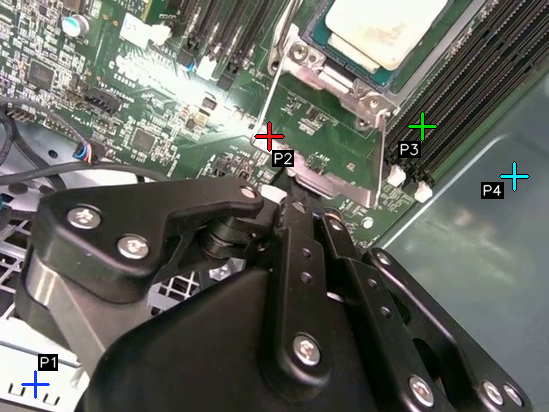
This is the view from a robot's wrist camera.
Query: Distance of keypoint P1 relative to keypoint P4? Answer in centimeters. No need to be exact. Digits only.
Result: 28
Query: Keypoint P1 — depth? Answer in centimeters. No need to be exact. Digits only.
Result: 19
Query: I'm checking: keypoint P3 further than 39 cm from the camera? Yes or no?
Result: No.
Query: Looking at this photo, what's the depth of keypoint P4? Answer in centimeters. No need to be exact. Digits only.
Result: 16
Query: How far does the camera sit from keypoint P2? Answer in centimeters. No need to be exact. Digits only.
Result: 19
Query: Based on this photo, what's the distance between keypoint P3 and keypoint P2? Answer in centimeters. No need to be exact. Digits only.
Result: 8
